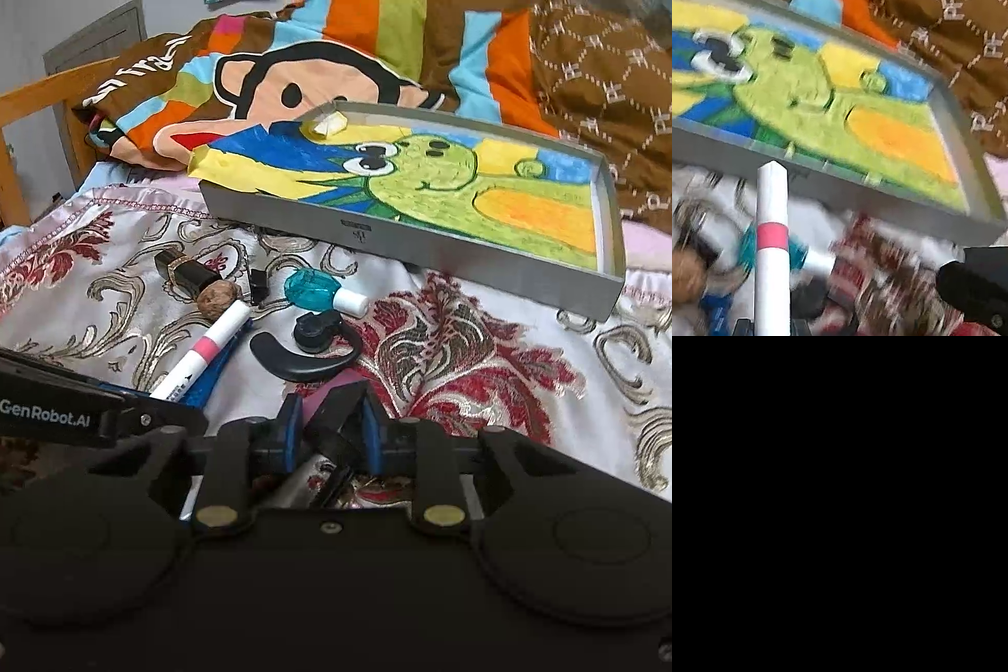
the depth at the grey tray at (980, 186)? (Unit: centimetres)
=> ~39 cm
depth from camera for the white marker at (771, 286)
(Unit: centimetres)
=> ~14 cm
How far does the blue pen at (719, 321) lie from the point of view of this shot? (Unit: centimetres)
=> ~20 cm
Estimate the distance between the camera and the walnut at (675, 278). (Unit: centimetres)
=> ~19 cm
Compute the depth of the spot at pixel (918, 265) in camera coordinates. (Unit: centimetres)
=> ~28 cm
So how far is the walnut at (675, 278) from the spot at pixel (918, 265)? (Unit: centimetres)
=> ~16 cm
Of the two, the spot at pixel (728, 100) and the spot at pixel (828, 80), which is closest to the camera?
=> the spot at pixel (728, 100)
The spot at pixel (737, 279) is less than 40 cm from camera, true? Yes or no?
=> yes
